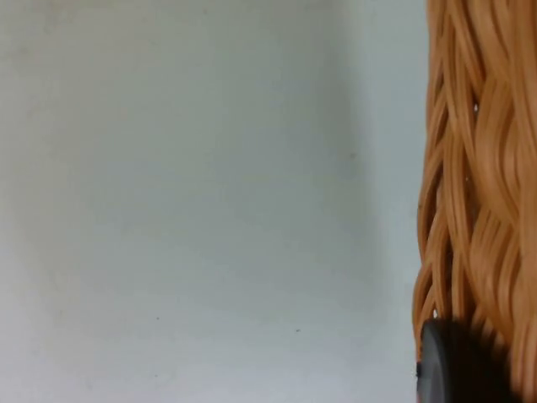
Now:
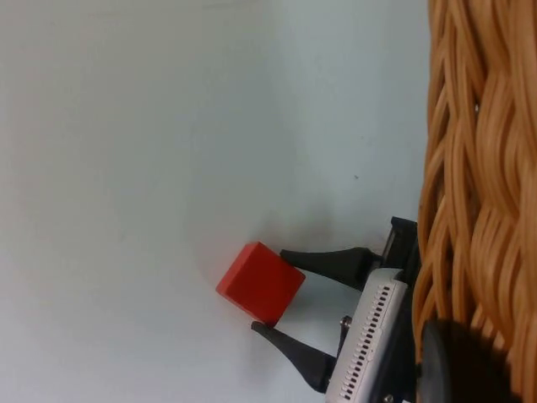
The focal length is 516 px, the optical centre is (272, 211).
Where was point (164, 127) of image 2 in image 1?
out of view
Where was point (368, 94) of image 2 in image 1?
[134, 298]
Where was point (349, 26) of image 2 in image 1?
[78, 200]
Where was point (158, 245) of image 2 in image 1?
out of view
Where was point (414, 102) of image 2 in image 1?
[212, 286]
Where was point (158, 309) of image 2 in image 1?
out of view
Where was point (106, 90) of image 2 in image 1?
out of view
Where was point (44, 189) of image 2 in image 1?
out of view
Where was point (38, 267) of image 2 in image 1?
out of view
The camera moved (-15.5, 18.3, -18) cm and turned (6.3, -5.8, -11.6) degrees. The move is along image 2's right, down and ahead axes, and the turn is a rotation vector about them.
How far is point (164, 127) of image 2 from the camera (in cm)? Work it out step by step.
Same point in image 1: out of view, so can't triangulate
Depth by eye ≈ 43.9 cm
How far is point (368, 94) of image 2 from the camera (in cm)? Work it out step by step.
Same point in image 1: (134, 298)
Lens distortion: small
Without the rotation = (134, 298) rotated by (-6.3, 5.8, 11.6) degrees = (166, 330)
Shift in y = 330 - 94 = 236 px
Pixels from centre = 330 - 211 = 119 px
Depth = (focal length * move down - pixels from centre * move ahead) / shift = (516 * 18.3 - 119 * (-18)) / 236 = (9442.8 - (-2142)) / 236 = 11584.8 / 236 = 49.1 cm
